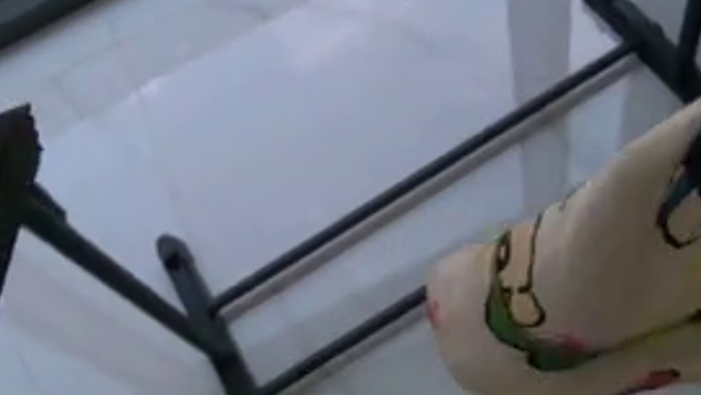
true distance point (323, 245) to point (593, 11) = 46.9 cm
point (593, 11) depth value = 112.4 cm
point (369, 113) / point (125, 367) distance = 44.8 cm
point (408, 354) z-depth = 101.7 cm
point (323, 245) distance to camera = 106.1 cm
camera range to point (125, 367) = 104.1 cm
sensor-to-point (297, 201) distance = 109.1 cm
